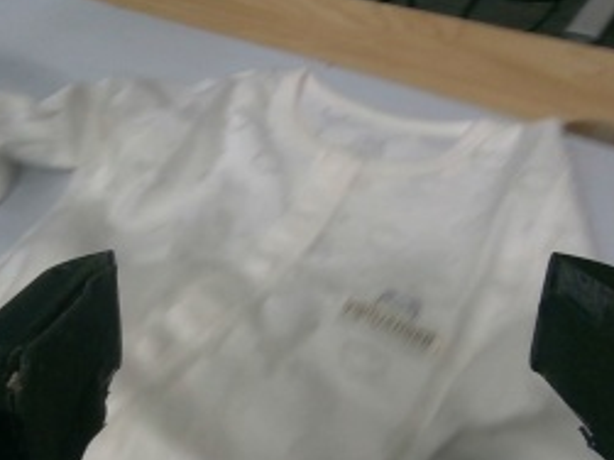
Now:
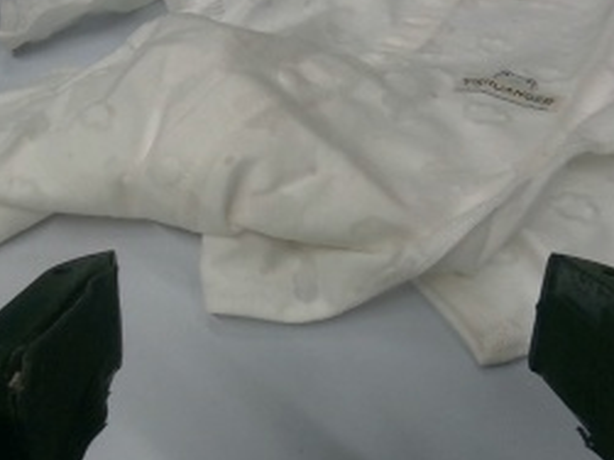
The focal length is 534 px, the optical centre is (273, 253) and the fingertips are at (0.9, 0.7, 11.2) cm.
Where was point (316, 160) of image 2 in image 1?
out of view
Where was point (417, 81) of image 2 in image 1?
[298, 309]
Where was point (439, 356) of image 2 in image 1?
out of view
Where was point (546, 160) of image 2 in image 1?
[416, 444]
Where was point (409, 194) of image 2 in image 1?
out of view
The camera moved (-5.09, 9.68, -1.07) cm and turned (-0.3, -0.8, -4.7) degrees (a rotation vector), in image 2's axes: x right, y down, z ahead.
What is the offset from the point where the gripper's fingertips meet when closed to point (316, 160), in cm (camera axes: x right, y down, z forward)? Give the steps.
Match in image 1: out of view, so can't triangulate
Estimated depth ≈ 18.1 cm
Right of the camera = (x − centre x) × depth / focal length = (316 − 273) × 18.1 / 534 = 1.5 cm
Down from the camera = (y − centre y) × depth / focal length = (160 − 253) × 18.1 / 534 = -3.2 cm
From the fingertips = (right, down, depth) − fingertips = (1.5, -3.2, 18.1) − (0.9, 0.7, 11.2) = (0.6, -3.9, 6.9) cm
Between the fingers? no
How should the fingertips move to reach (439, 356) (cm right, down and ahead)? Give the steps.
Match in image 1: out of view, so can't triangulate
Estimated depth ≈ 16.9 cm
Right of the camera = (x − centre x) × depth / focal length = (439 − 273) × 16.9 / 534 = 5.3 cm
Down from the camera = (y − centre y) × depth / focal length = (356 − 253) × 16.9 / 534 = 3.3 cm
From the fingertips = (right, down, depth) − fingertips = (5.3, 3.3, 16.9) − (0.9, 0.7, 11.2) = (4.4, 2.6, 5.7) cm
Between the fingers? no
